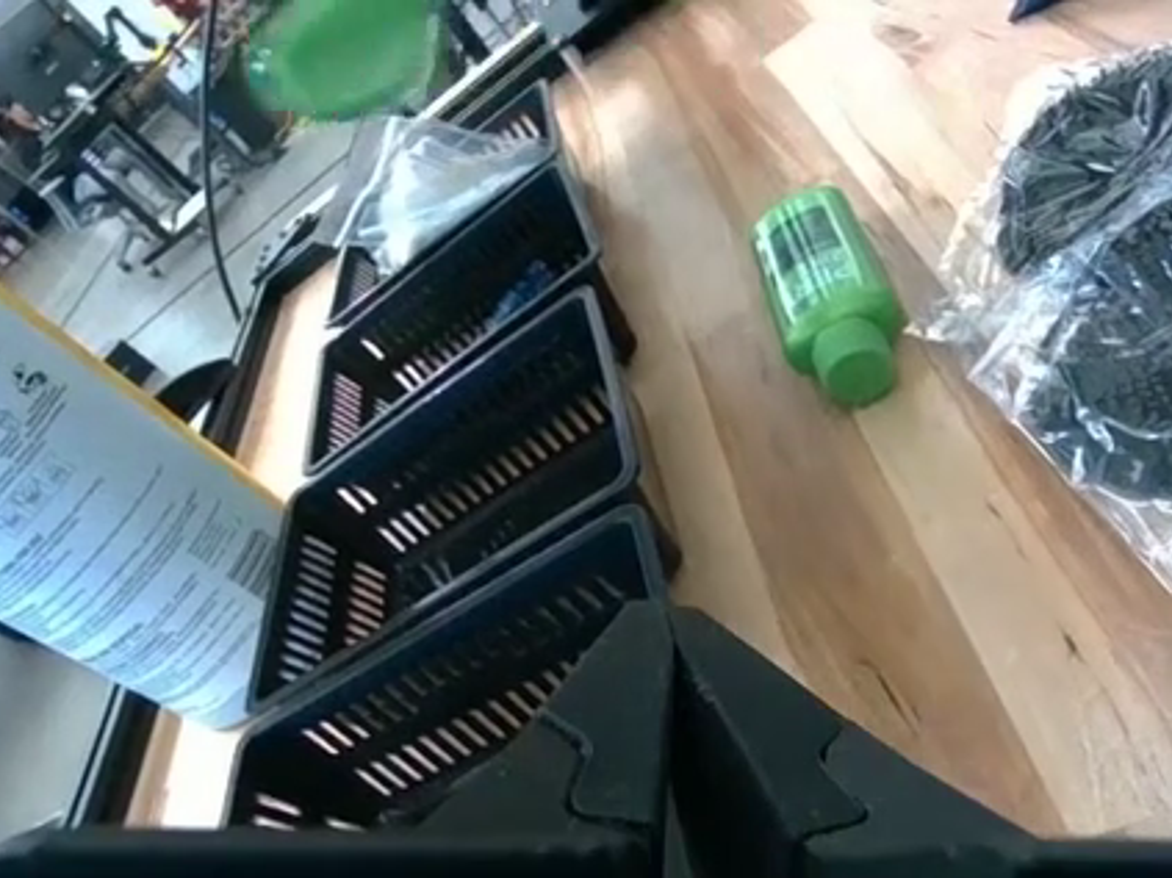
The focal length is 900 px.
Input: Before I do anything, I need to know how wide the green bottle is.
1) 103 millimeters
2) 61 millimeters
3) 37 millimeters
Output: 3
